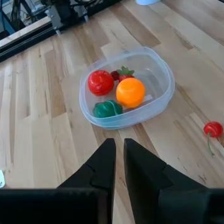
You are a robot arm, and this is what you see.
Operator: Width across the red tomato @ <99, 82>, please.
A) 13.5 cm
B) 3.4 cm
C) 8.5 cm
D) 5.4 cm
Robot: D) 5.4 cm
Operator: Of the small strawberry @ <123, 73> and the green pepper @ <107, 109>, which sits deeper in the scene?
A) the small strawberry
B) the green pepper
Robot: A) the small strawberry
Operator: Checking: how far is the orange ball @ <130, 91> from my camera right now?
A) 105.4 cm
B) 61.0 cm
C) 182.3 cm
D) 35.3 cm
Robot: D) 35.3 cm
